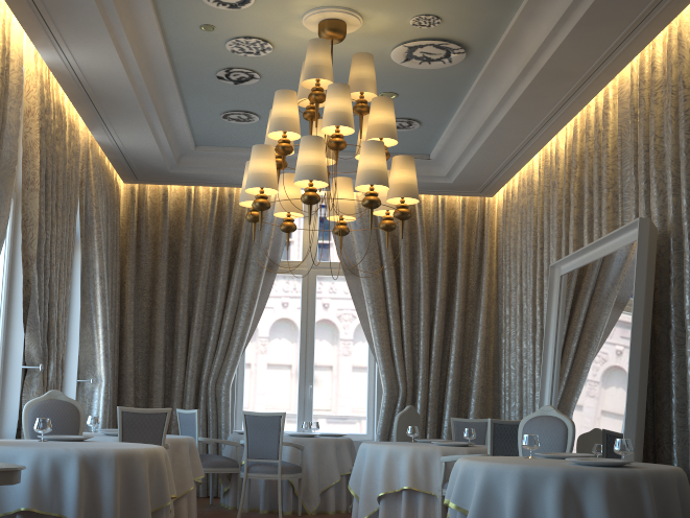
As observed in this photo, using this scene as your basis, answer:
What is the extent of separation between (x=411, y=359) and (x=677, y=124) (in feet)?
18.7

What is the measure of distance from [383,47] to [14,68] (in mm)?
3164

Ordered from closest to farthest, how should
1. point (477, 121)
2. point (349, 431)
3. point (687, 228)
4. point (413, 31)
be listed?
point (687, 228) < point (413, 31) < point (477, 121) < point (349, 431)

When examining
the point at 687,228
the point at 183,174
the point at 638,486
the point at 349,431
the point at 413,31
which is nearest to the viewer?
the point at 638,486

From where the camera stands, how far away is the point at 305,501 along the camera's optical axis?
10150mm

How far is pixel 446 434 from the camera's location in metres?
11.9

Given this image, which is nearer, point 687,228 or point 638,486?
point 638,486

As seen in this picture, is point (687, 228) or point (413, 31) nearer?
point (687, 228)

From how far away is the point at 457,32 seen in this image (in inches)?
312

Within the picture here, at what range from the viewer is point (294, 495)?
10.3 metres

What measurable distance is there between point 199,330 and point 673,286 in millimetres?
6599

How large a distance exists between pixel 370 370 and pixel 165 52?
18.8 feet

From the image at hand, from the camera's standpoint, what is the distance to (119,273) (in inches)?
464

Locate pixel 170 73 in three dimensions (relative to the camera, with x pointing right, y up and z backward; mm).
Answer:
(-1665, 1767, -8813)

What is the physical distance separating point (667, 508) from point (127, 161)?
762cm

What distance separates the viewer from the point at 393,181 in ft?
23.8

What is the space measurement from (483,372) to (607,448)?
15.9 feet

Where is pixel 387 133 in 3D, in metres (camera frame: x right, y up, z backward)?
(0.33, 0.97, -7.24)

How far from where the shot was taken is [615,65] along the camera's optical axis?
790 cm

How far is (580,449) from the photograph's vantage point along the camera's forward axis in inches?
310

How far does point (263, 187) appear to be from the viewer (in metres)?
6.97

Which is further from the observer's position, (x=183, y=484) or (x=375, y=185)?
(x=183, y=484)

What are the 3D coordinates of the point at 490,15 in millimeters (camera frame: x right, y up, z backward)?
(1162, 1958, -7571)
